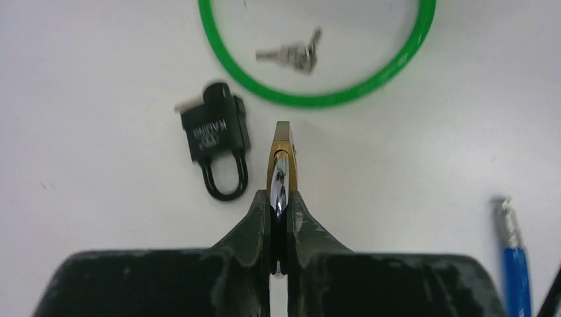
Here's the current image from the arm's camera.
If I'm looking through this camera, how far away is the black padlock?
242 mm.

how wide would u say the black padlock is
53 mm.

